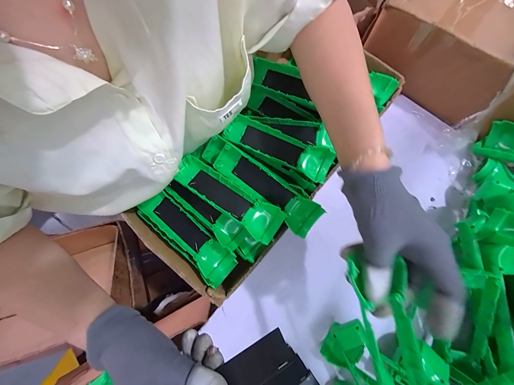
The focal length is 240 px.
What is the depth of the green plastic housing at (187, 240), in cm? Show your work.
Edge pixels: (149, 199), (227, 276)
Physical span ≈ 16.1 cm
Span in the image = √((227 − 149)² + (276 − 199)²) = 110 px
Depth = focal length × physical span / span in the image = 240 × 16.1 / 110 = 35.1 cm
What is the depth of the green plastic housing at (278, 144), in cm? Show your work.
Edge pixels: (230, 123), (329, 169)
Physical span ≈ 16.1 cm
Span in the image = √((329 − 230)² + (169 − 123)²) = 109 px
Depth = focal length × physical span / span in the image = 240 × 16.1 / 109 = 35.4 cm
